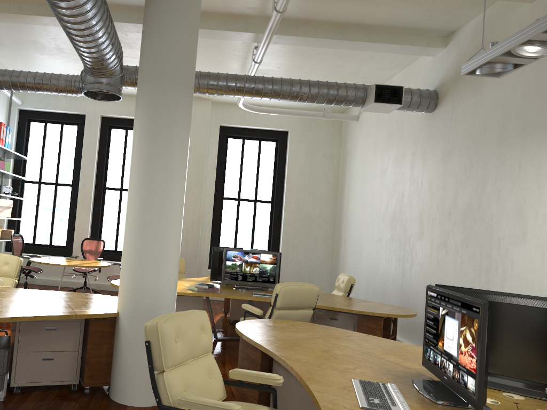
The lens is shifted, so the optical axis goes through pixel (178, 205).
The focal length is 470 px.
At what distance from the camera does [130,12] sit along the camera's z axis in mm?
6553

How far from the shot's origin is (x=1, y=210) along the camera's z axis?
9.26m

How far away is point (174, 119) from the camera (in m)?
4.10

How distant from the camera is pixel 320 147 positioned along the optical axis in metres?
10.7

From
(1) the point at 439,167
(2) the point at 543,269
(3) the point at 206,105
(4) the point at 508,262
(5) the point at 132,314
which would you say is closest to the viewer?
(5) the point at 132,314

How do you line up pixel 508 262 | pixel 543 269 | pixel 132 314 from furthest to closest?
1. pixel 508 262
2. pixel 543 269
3. pixel 132 314

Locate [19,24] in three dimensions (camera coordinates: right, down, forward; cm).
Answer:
(-246, -279, 730)

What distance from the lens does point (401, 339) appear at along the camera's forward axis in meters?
7.06

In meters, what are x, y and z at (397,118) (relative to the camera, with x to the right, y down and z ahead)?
(3.63, -1.43, 7.85)

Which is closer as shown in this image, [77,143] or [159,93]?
[159,93]

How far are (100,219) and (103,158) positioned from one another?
1411 mm

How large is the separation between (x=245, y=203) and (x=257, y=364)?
15.2 m

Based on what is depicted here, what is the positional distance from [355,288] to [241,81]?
483 centimetres

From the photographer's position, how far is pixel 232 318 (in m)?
7.91

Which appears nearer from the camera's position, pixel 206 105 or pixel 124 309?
pixel 124 309

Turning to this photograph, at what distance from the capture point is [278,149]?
35.9 feet

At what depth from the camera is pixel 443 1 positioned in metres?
5.58

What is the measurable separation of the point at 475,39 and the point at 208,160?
5825 mm

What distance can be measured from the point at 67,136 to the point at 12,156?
267 inches

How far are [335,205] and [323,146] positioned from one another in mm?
1368

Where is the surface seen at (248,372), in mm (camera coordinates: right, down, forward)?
(422, 1013, 2865)

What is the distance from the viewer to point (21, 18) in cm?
674

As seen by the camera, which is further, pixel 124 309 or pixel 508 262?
pixel 508 262
